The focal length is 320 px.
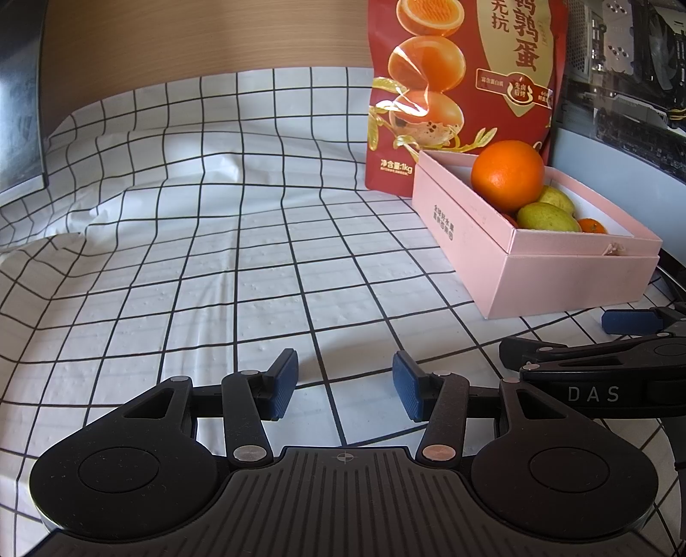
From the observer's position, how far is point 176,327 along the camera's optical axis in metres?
0.192

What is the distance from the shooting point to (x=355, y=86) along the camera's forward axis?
0.367 m

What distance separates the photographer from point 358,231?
0.304 metres

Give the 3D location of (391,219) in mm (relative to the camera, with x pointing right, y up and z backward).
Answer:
(52, 66, -330)

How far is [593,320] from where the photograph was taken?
0.646 feet

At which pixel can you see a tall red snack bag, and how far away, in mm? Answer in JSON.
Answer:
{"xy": [463, 86], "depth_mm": 293}

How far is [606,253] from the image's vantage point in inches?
6.98

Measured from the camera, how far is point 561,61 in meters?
0.271

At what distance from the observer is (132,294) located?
0.218 meters

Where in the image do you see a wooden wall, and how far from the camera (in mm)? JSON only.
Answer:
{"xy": [193, 38], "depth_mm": 285}

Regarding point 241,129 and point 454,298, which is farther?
point 241,129

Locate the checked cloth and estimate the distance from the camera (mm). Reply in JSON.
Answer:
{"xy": [214, 266], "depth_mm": 251}

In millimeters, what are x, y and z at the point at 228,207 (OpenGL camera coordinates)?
(-125, 82, -330)

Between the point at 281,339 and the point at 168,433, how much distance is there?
0.127 meters

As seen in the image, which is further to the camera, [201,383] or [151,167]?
[151,167]

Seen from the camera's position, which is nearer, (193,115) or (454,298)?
(454,298)

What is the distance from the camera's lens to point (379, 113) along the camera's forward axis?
34.3cm

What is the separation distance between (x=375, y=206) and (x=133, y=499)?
1.145 feet

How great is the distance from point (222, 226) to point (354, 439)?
256 mm
